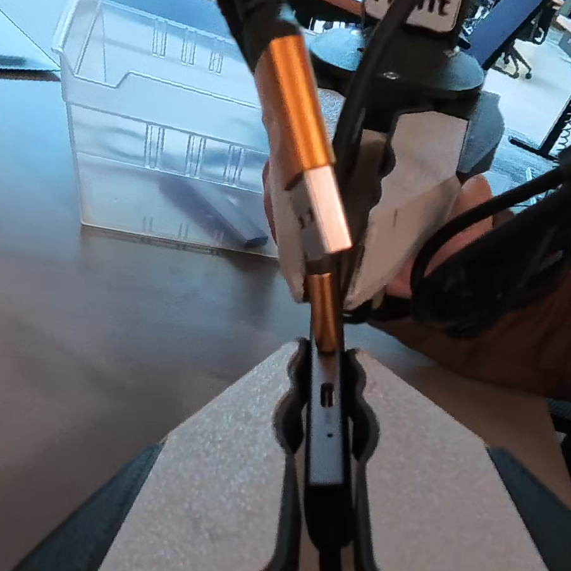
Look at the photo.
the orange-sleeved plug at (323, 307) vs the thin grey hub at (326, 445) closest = The thin grey hub
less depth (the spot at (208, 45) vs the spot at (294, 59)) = The spot at (294, 59)
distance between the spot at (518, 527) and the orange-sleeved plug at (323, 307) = 2.8 inches
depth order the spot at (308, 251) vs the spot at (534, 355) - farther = The spot at (534, 355)
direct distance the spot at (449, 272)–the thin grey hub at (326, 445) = 2.7 inches
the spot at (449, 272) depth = 5.8 inches
